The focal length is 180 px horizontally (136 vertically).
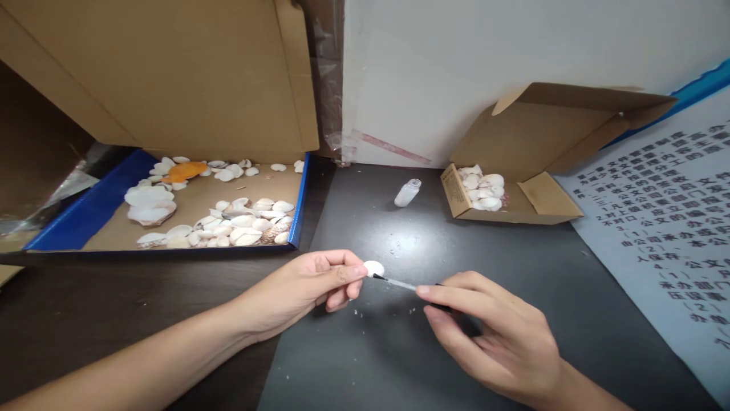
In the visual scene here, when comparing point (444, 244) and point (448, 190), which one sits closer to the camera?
point (444, 244)

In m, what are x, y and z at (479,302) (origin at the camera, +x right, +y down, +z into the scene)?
(0.072, 0.079, 0.108)

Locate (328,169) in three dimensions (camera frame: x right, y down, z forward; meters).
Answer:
(-0.058, -0.083, 0.334)

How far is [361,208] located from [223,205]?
0.641 ft

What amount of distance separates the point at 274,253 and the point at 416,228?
0.205 m

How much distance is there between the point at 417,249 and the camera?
250 millimetres

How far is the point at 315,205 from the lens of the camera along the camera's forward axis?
282 mm

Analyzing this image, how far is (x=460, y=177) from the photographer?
29.1 cm

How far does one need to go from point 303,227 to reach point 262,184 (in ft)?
0.412

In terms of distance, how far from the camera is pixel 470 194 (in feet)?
0.862

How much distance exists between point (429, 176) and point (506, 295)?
0.276 m

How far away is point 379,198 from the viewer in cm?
30.3

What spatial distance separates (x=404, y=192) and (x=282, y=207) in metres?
0.183

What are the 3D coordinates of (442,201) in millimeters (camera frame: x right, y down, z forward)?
(145, -5, 314)

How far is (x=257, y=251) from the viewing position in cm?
23.8

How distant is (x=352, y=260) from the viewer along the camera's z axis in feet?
0.614

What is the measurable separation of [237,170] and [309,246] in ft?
0.689

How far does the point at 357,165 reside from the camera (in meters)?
0.351

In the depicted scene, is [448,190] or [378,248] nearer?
[378,248]

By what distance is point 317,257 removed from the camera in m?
0.181

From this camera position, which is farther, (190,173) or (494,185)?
(190,173)
